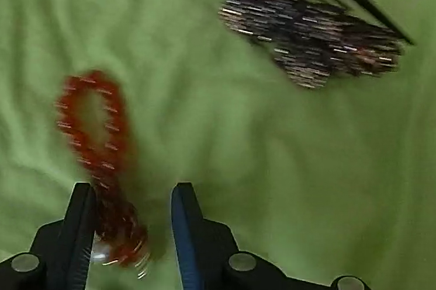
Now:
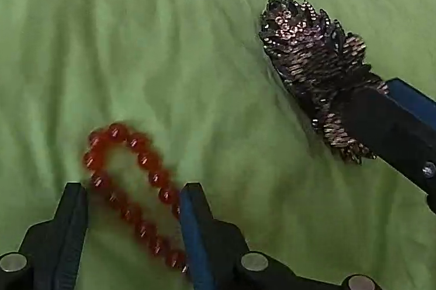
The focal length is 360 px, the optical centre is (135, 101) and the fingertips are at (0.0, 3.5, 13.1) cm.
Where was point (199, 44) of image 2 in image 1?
out of view
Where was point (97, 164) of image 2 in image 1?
[64, 118]
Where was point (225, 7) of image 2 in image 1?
out of view
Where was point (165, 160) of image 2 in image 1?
[132, 103]
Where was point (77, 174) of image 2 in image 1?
[46, 130]
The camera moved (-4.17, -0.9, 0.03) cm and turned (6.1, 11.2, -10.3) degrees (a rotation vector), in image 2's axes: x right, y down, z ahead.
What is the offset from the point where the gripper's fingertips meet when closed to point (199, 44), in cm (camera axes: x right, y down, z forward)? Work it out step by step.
Same point in image 1: out of view, so can't triangulate
Depth by eye ≈ 16.4 cm
Right of the camera = (x - centre x) * depth / focal length = (199 - 135) * 16.4 / 360 = 2.9 cm
Down from the camera = (y - centre y) * depth / focal length = (44 - 101) * 16.4 / 360 = -2.6 cm
From the fingertips = (right, down, depth) - fingertips = (2.9, -2.6, 16.4) - (0.0, 3.5, 13.1) = (2.9, -6.1, 3.3) cm
Between the fingers? no
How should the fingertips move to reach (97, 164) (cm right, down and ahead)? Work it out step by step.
Same point in image 1: (64, 118)
Lens distortion: small
Without the rotation = (64, 118) rotated by (-6.1, -11.2, 10.3) degrees = (-19, 138)
Shift in x = -19 - 97 = -116 px
Pixels from centre = -19 - 135 = -154 px
Depth = (focal length * move right - pixels from centre * move ahead) / shift = (360 * (-4.17) - (-154) * 0.03) / (-116) = (-1501.2 - (-4.62)) / (-116) = -1496.58 / (-116) = 12.9 cm
Right of the camera = (x - centre x) * depth / focal length = (97 - 135) * 12.9 / 360 = -1.4 cm
Down from the camera = (y - centre y) * depth / focal length = (164 - 101) * 12.9 / 360 = 2.3 cm
From the fingertips = (right, down, depth) - fingertips = (-1.4, 2.3, 12.9) - (0.0, 3.5, 13.1) = (-1.4, -1.2, -0.2) cm
Between the fingers? maybe
